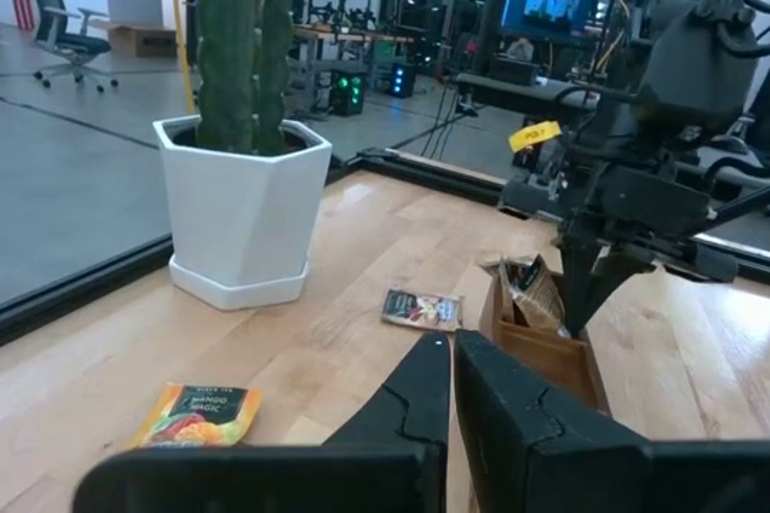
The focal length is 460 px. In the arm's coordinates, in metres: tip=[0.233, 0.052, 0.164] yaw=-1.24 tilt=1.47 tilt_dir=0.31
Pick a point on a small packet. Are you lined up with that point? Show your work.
Small packet: at (203, 415)
Going straight down, the gripper lands: below the image
Gap right in the image ~ -0.106 m
Gap up in the image ~ 0.123 m
Image right, in the arm's axes = (cos(yaw), sin(yaw)) = (cos(-1.24), sin(-1.24)) = (0.325, -0.946)
Image up, in the arm's axes = (-sin(yaw), cos(yaw)) = (0.946, 0.325)
Move = gap right * image right + gap up * image up = -0.106 * (0.325, -0.946) + 0.123 * (0.946, 0.325) = (0.082, 0.140) m
New position = tip + move = (0.233, 0.052) + (0.082, 0.140) = (0.315, 0.192) m
Distance to move = sqrt(0.082**2 + 0.140**2) = 0.162 m
Lined up (within 0.02 m)? 0.162 >= 0.02, so no
